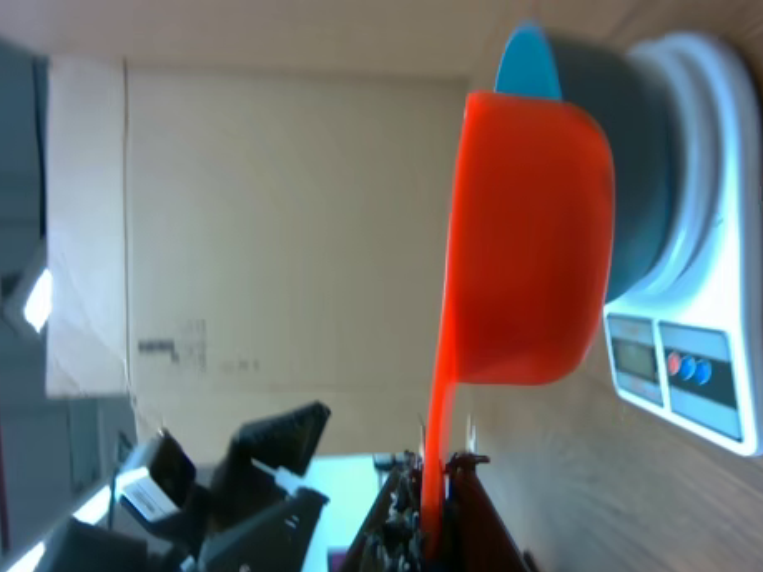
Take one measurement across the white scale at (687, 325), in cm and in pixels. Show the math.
Actual size ~ 21.4 cm
Edge pixels: (676, 34), (691, 431)
Size in the image = sqrt((691 - 676)**2 + (431 - 34)**2) = 397 px
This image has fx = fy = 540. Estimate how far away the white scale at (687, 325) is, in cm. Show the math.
Depth = focal length * actual size / size in the image = 540 * 21.4 / 397 = 29.1 cm
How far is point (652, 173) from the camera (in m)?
0.25
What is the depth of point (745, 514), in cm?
28.0
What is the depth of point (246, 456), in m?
0.44
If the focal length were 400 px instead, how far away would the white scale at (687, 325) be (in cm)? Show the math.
Depth = focal length * actual size / size in the image = 400 * 21.4 / 397 = 21.6 cm
